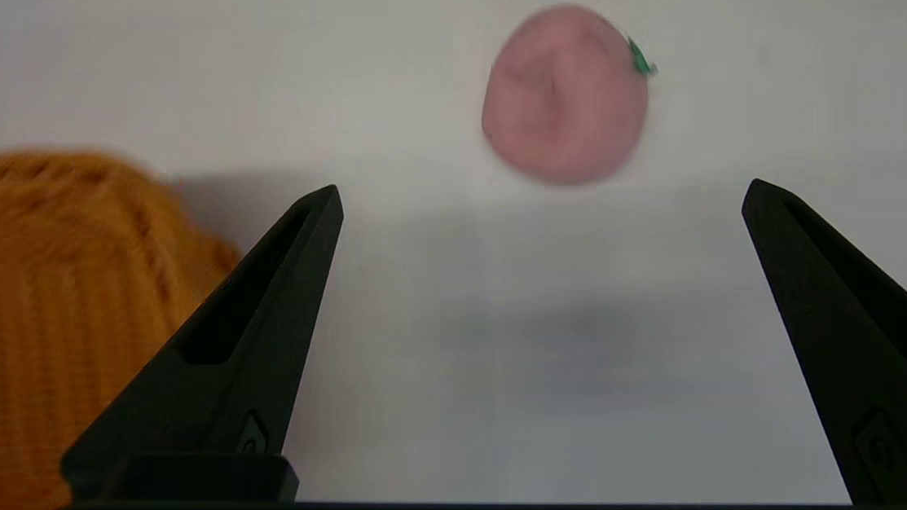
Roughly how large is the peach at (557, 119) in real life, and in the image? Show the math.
True span ~ 8.4 cm
Edge pixels: (533, 178), (602, 17)
Apparent span = sqrt((602 - 533)**2 + (178 - 17)**2) = 175 px
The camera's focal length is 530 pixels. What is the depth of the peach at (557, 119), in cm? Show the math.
Depth = focal length * true span / apparent span = 530 * 8.4 / 175 = 25.4 cm
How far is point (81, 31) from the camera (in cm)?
23.7
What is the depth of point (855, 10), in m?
0.254
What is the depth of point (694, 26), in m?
0.251
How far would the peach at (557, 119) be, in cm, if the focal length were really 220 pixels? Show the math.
Depth = focal length * true span / apparent span = 220 * 8.4 / 175 = 10.6 cm
